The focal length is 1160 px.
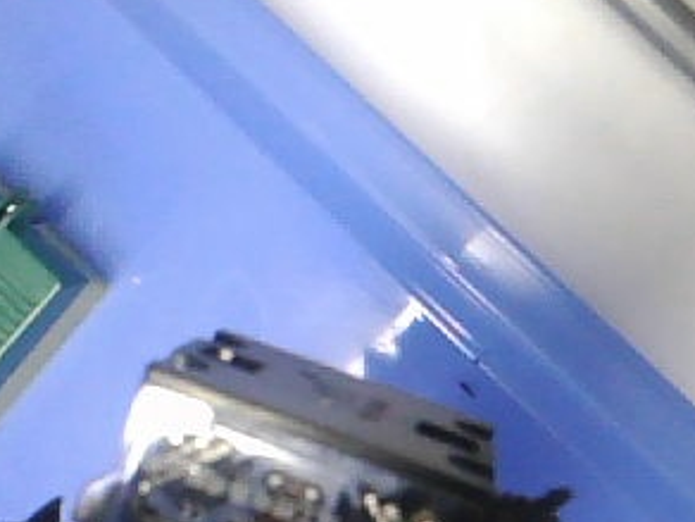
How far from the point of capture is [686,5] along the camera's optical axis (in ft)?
0.797

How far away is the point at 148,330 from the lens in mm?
278

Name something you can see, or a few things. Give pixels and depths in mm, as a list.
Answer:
- blue tray (208, 170): 276 mm

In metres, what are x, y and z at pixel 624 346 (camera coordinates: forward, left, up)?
(0.233, -0.054, -0.017)

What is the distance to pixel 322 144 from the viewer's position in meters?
0.244

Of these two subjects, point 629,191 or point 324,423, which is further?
point 629,191

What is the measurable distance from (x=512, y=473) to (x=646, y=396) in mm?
43

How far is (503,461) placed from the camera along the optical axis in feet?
0.865

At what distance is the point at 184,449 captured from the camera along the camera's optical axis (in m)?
0.112

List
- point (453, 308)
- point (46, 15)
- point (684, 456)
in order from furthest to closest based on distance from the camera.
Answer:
1. point (46, 15)
2. point (453, 308)
3. point (684, 456)

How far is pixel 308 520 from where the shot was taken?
0.110 m

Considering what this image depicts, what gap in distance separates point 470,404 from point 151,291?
0.080 meters

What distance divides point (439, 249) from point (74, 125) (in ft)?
0.323

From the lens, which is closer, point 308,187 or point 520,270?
point 520,270

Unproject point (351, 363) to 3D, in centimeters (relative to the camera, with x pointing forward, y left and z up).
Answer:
(27.0, -0.1, -2.4)

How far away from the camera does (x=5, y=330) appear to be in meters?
0.252

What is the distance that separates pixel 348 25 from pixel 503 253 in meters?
0.072

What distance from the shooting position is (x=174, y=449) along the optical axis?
0.112 meters
